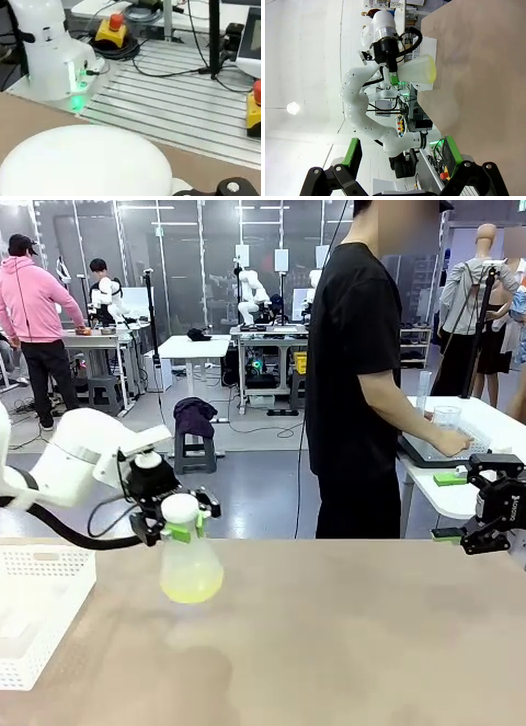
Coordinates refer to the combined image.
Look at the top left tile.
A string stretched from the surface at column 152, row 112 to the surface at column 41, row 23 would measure 0.32 m.
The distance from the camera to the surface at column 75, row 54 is 0.82 m.
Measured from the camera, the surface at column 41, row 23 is 0.72 m away.
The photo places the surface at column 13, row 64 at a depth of 2.60 m.
